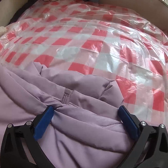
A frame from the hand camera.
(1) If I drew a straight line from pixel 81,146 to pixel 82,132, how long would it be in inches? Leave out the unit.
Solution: 0.8
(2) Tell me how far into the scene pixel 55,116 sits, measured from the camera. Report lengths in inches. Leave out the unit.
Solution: 3.9
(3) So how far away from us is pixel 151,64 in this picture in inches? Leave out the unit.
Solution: 6.7
